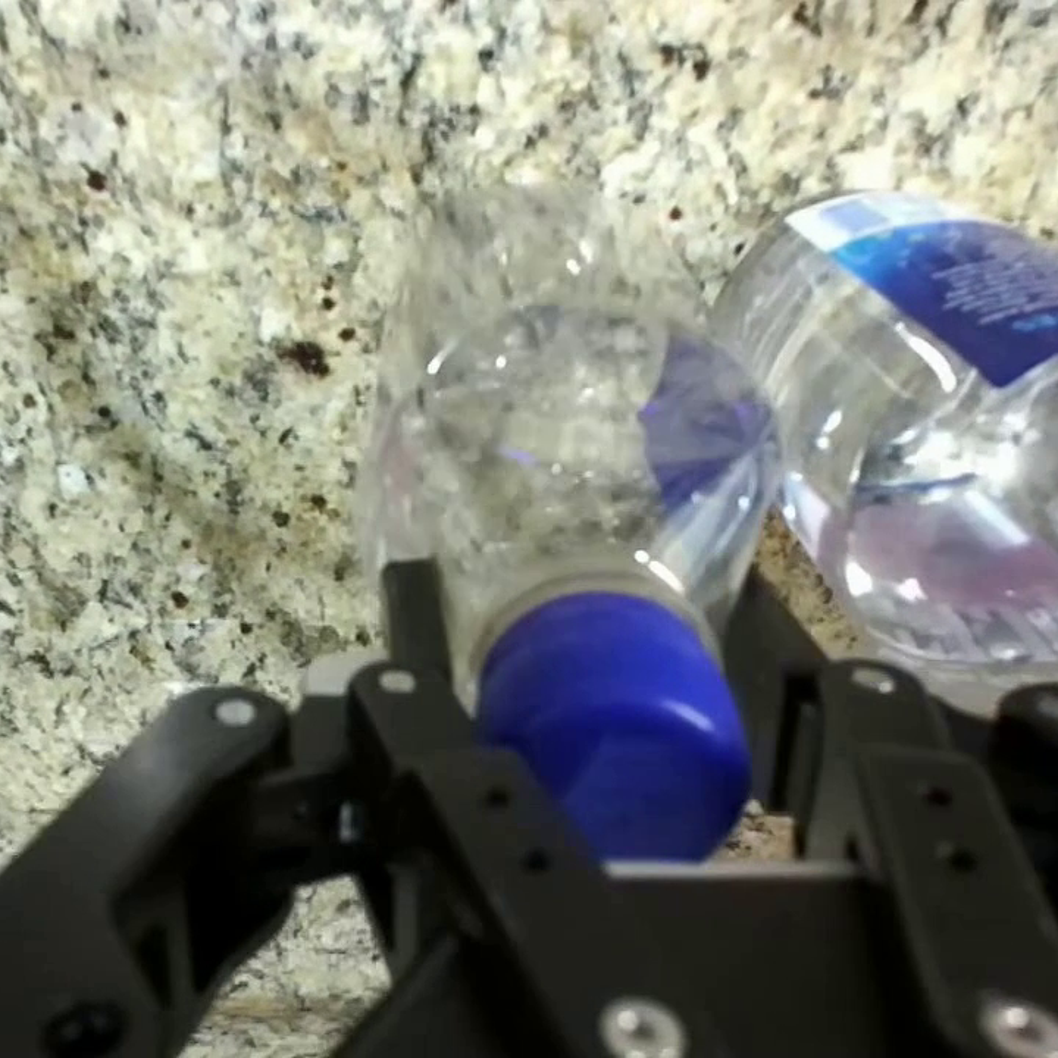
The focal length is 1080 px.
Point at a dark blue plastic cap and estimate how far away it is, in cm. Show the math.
Pixel: (607, 703)
Opposite edges: (521, 617), (731, 827)
Apparent size = √((731 − 521)² + (827 − 617)²) = 297 px
True size ≈ 3.4 cm
Distance from the camera = focal length × true size ÷ apparent size = 1080 × 3.4 ÷ 297 = 12.4 cm
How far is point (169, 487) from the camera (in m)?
0.301
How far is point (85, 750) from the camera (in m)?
0.346
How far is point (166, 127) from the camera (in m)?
0.257
